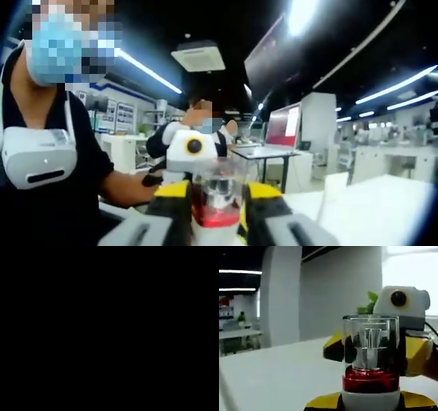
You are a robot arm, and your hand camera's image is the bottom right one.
How much distance separates the camera from the spot at pixel (318, 275)?

12.1 feet.

Say which is nearer to the lens: the spot at pixel (349, 299) or the spot at pixel (429, 265).

The spot at pixel (429, 265).

How far does the spot at pixel (253, 285) lie from the point of view of this shot?

16.1 feet.

From the spot at pixel (396, 395), how far is the spot at pixel (429, 265)?

8.5 feet.

